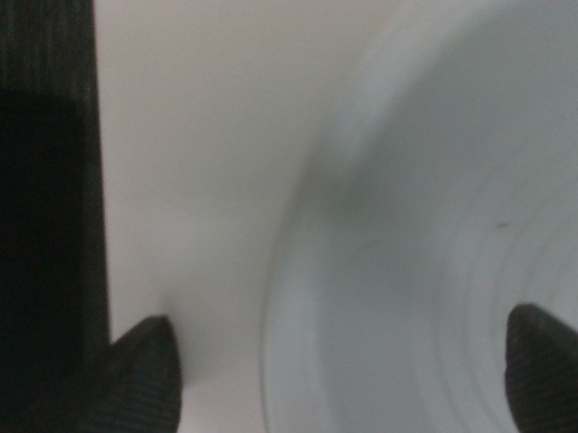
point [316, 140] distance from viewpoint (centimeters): 12.8
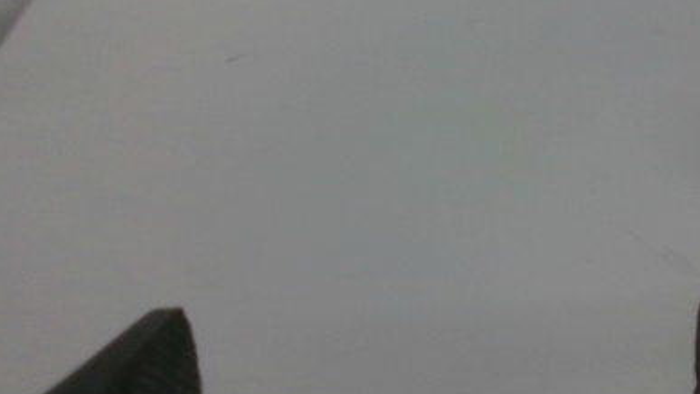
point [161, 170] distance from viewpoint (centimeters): 40.8
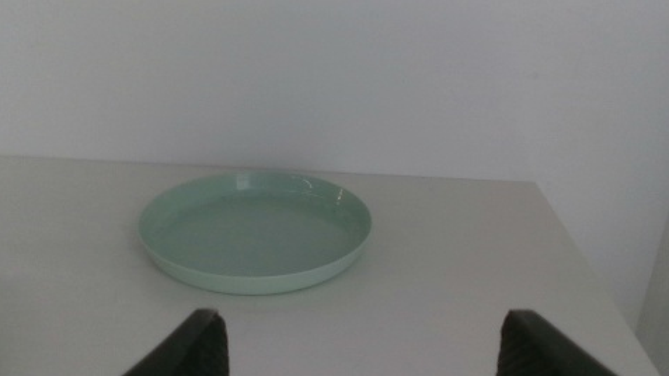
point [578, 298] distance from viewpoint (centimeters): 45.9
